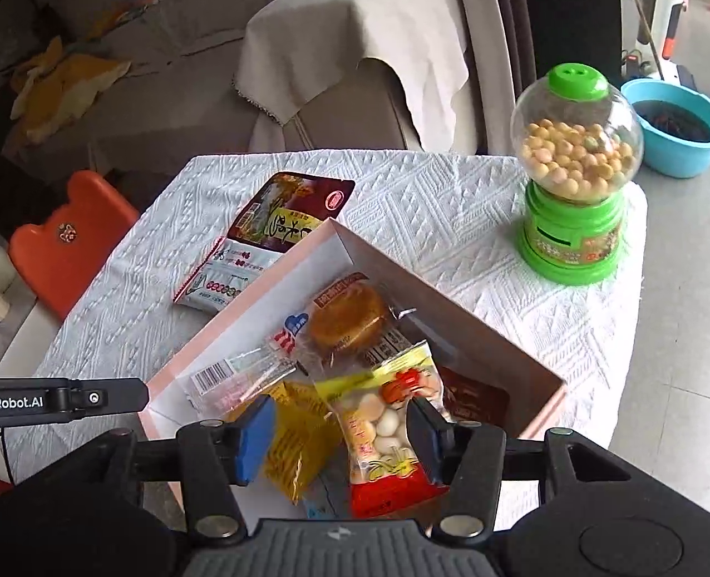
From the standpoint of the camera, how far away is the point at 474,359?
24.3 cm

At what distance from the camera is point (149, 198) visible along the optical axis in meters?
1.474

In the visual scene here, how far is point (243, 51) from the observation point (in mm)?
661

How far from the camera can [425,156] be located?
1.326 ft

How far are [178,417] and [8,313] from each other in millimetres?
944

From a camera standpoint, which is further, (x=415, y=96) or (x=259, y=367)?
(x=415, y=96)

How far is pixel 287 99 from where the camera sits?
29.16 inches

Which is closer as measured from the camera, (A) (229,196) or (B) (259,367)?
(B) (259,367)

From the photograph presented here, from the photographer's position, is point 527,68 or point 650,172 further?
point 650,172

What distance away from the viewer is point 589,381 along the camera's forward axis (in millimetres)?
231

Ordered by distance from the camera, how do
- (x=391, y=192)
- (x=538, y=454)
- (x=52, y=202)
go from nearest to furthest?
(x=538, y=454)
(x=391, y=192)
(x=52, y=202)

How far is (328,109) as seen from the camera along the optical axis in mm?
743

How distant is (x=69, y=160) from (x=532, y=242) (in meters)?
1.962

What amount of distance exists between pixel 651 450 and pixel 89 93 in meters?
2.481

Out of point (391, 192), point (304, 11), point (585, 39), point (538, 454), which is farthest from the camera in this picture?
point (585, 39)

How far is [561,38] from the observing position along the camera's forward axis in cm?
76.9

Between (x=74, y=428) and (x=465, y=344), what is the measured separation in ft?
1.289

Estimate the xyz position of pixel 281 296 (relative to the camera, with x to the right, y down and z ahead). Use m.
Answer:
(-0.052, 0.005, 0.292)

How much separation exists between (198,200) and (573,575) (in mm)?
539

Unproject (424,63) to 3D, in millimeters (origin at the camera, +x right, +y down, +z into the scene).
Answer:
(129, -408, 670)

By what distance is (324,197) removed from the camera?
39.3 cm

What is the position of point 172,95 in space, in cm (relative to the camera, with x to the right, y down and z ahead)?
(-57.7, -62.4, 113.7)

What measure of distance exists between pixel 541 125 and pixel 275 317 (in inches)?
8.68
